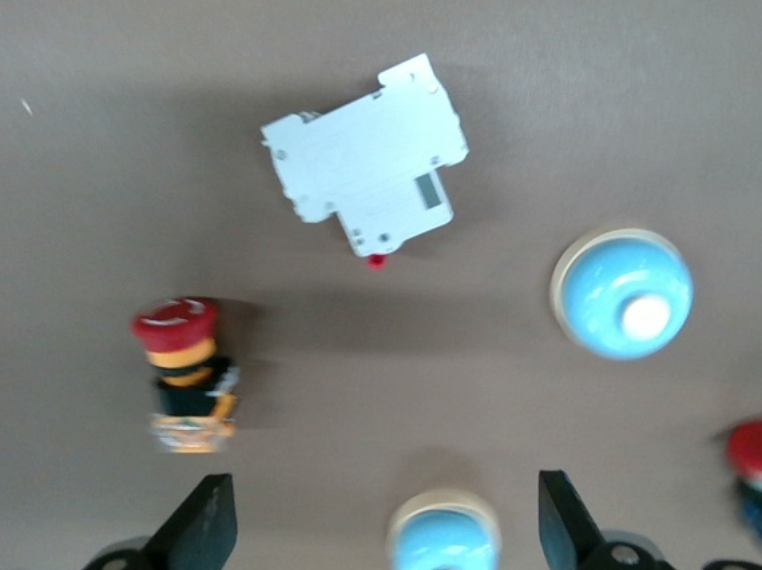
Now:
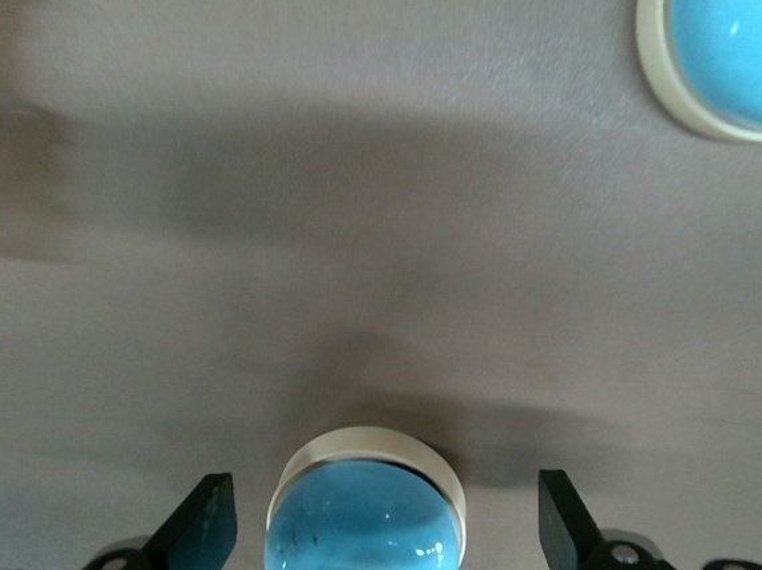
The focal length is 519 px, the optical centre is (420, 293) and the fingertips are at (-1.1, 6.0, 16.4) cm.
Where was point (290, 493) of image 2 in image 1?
[402, 532]
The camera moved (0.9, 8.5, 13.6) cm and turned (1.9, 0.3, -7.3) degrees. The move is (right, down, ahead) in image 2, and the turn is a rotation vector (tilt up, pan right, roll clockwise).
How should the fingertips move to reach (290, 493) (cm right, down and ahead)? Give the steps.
Same point in image 1: (402, 532)
Lens distortion: small
Corrected for the turn = (402, 532) rotated by (-1.9, -0.3, 7.3) degrees = (367, 549)
Parallax in x = 367 − 290 = 77 px
Pixels from centre = 367 − 420 = -53 px
Depth = (focal length × move right − pixels from centre × move ahead) / parallax = (519 × 0.9 − (-53) × 13.6) / 77 = (467.1 − (-720.8)) / 77 = 1187.9 / 77 = 15.4 cm
Right of the camera = (x − centre x) × depth / focal length = (290 − 420) × 15.4 / 519 = -3.9 cm
Down from the camera = (y − centre y) × depth / focal length = (493 − 293) × 15.4 / 519 = 5.9 cm
Offset = (right, down, depth) − fingertips = (-3.9, 5.9, 15.4) − (-1.1, 6.0, 16.4) = (-2.8, -0.1, -1.0) cm
Between the fingers? maybe
